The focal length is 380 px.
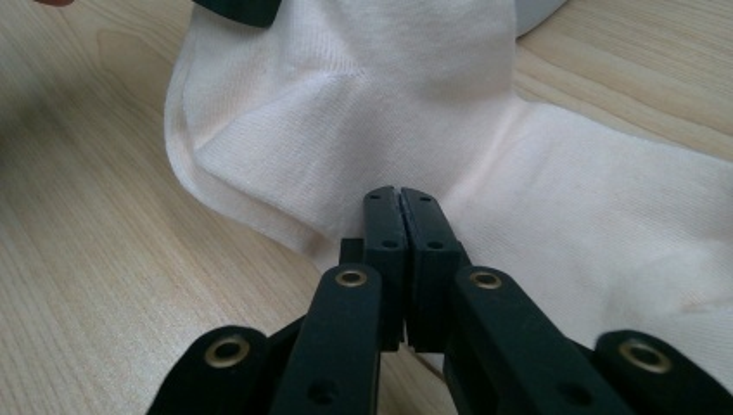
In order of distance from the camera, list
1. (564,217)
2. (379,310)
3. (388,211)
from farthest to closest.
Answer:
(564,217) > (388,211) > (379,310)

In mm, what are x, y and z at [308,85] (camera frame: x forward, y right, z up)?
(85, -13, 28)

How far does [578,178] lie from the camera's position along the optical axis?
0.12 m

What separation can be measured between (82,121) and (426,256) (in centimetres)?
16.1

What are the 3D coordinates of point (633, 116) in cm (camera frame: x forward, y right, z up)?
(13.1, 9.4, 3.2)

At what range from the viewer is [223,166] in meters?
0.09

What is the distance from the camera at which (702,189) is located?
0.375ft

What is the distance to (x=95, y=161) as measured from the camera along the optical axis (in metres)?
0.14

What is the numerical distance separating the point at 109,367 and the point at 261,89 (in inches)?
3.45

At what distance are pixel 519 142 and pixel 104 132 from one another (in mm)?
158

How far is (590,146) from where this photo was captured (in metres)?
0.13

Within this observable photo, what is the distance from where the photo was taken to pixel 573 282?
0.339 feet

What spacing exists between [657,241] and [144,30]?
0.758ft

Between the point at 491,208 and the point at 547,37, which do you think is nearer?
the point at 491,208

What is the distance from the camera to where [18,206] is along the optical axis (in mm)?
136

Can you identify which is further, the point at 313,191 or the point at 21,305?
the point at 21,305

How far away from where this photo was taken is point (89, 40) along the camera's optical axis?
0.608 ft
